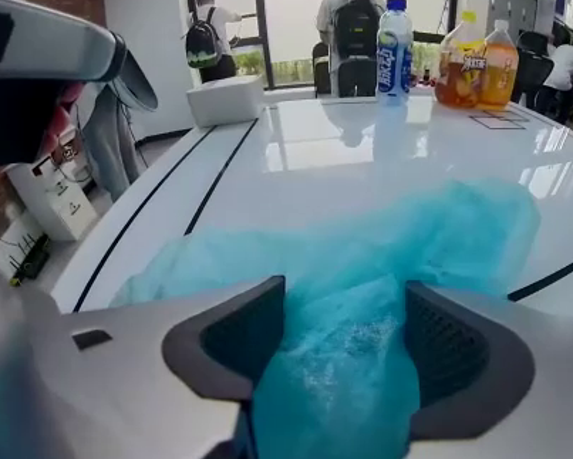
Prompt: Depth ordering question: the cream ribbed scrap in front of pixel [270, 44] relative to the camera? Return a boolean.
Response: No cream ribbed scrap in view, so I can't say.

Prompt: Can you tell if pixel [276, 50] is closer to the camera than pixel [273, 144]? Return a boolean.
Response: False

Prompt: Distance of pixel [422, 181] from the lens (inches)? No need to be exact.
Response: Looks like 7 inches.

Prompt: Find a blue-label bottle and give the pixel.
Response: [391, 51]

